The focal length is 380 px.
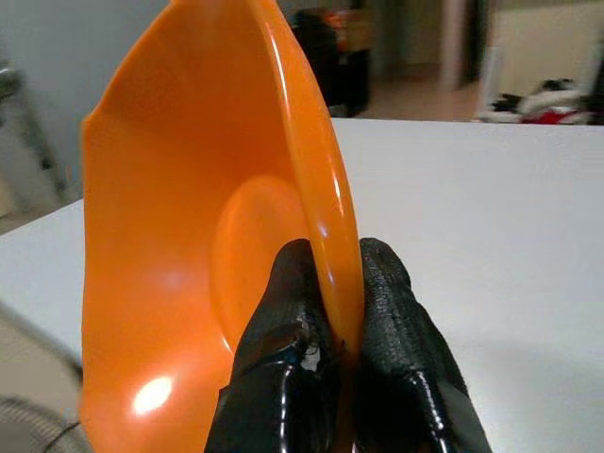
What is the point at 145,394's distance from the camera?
7.29 inches

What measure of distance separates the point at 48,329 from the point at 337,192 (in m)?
0.342

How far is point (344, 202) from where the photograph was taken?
65mm

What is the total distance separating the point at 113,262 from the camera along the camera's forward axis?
19.3cm

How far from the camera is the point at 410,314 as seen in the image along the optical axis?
62 mm

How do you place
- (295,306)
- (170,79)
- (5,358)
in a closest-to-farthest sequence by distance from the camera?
(295,306) → (170,79) → (5,358)

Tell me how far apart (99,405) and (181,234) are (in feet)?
0.298

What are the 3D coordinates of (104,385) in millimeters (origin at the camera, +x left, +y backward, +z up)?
(97, -187, -80)

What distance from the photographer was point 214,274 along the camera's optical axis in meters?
0.191

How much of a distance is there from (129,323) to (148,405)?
0.041 meters

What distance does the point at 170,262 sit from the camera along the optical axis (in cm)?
19.5

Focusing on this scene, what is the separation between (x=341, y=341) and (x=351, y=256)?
14mm

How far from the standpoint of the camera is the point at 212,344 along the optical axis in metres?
0.189

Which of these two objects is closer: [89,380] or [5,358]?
[89,380]

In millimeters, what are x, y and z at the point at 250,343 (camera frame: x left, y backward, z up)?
(8, -60, -19)

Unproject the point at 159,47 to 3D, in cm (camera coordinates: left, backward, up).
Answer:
(5.3, -14.3, 6.6)

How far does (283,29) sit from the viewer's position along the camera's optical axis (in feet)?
0.253

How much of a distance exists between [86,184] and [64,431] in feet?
0.494

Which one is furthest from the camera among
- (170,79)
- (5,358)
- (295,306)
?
(5,358)

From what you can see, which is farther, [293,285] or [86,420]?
[86,420]

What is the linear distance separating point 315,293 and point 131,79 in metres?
0.142

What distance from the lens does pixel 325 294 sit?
0.209 feet

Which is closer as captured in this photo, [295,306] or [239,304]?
[295,306]
